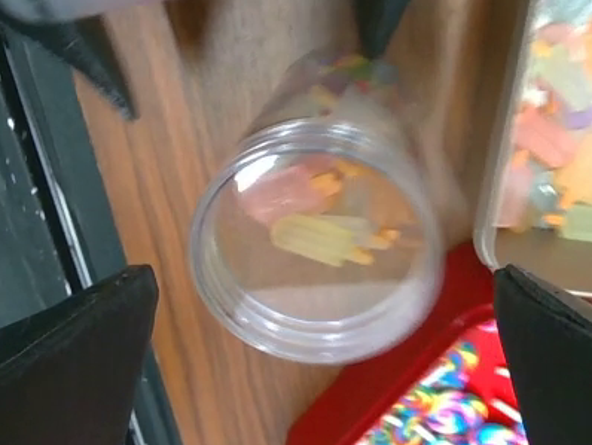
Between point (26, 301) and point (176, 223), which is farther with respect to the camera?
point (26, 301)

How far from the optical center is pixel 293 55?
0.245 meters

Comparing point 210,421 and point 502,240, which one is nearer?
point 502,240

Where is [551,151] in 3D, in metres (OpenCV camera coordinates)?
(0.107, -0.030, 0.239)

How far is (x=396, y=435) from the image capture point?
0.312m

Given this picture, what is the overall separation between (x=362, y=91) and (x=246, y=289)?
0.249 ft

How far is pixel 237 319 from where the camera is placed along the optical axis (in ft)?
0.552

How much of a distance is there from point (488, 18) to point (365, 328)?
5.47 inches

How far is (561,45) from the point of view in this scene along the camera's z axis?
22.2cm

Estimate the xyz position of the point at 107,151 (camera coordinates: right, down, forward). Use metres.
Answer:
(-0.088, -0.033, 0.277)

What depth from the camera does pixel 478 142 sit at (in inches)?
9.71

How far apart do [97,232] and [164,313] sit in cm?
5.7

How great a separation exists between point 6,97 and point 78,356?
0.208 meters

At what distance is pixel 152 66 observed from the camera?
25.6cm

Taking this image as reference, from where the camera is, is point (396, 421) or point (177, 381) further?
point (177, 381)

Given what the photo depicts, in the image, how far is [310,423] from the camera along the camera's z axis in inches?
12.42

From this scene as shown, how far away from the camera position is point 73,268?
1.048ft
